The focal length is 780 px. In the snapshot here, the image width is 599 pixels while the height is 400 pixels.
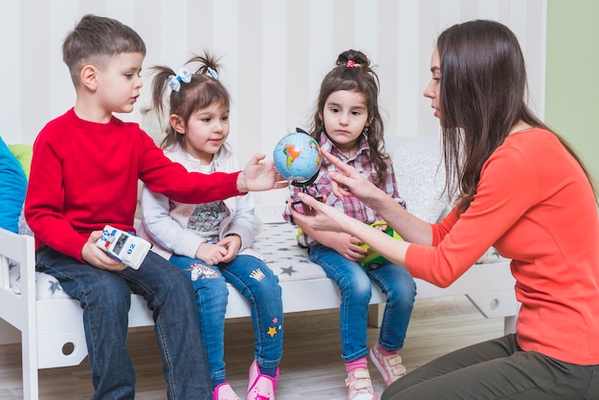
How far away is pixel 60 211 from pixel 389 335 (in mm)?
948

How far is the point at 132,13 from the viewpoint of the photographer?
2840mm

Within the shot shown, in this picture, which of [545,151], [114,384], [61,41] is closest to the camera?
[545,151]

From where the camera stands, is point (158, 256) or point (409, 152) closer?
point (158, 256)

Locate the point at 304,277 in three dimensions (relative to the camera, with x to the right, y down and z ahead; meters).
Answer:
(0.01, 0.21, 2.12)

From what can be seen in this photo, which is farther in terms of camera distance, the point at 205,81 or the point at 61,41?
the point at 61,41

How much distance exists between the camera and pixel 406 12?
336 centimetres

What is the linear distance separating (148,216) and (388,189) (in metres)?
0.69

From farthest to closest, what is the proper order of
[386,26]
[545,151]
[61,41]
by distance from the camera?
[386,26] > [61,41] > [545,151]

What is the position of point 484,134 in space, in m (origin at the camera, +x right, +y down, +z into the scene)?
(0.36, -0.13, 1.53)

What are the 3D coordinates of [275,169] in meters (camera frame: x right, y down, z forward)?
(-0.06, -0.08, 2.01)

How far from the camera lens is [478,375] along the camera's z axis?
1.41 meters

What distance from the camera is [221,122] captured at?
217 centimetres

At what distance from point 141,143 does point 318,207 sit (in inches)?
24.0

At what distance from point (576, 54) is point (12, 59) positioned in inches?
94.6

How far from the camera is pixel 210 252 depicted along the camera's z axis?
205cm

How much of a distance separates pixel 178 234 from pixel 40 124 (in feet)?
3.22

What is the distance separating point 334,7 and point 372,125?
3.45 feet

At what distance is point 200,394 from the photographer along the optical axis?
180 cm

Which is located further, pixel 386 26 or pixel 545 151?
pixel 386 26

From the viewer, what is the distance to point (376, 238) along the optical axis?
1.58 m

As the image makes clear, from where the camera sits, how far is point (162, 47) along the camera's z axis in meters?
2.90

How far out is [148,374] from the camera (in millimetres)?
2385
